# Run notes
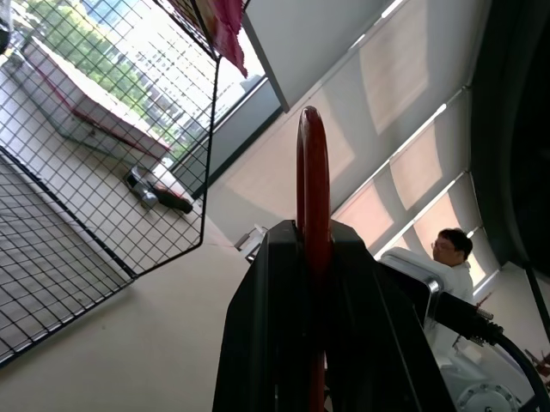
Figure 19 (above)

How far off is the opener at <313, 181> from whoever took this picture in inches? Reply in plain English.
3.0 inches, roughly.
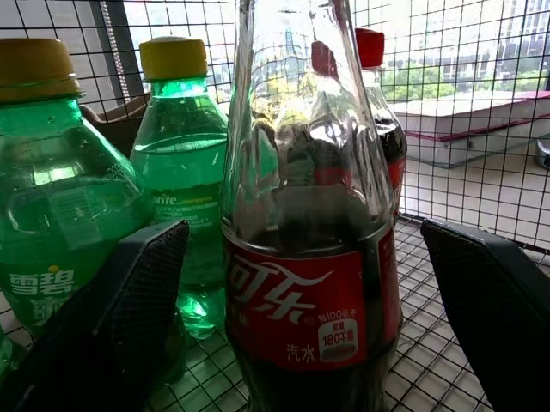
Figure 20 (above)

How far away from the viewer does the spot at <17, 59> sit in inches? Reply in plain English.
The spot at <17, 59> sits about 4.1 inches away.
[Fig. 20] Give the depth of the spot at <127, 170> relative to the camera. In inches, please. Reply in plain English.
It's about 5.3 inches away.
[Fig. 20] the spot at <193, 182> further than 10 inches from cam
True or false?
False.
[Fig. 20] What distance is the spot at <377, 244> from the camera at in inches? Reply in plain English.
3.4 inches or so.
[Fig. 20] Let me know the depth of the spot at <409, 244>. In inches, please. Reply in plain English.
It's about 10.9 inches away.
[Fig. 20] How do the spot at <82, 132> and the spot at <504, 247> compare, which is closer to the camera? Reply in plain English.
The spot at <504, 247> is in front.
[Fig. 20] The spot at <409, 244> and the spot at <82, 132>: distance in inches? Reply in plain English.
Best guess: 9.6 inches.
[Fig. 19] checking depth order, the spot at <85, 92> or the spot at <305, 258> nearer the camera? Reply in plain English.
The spot at <305, 258>, by the look of it.
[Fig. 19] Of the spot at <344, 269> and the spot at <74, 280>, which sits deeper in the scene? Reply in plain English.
The more distant is the spot at <74, 280>.
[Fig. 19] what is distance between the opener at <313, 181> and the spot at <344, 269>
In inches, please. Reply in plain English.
They're about 0.8 inches apart.
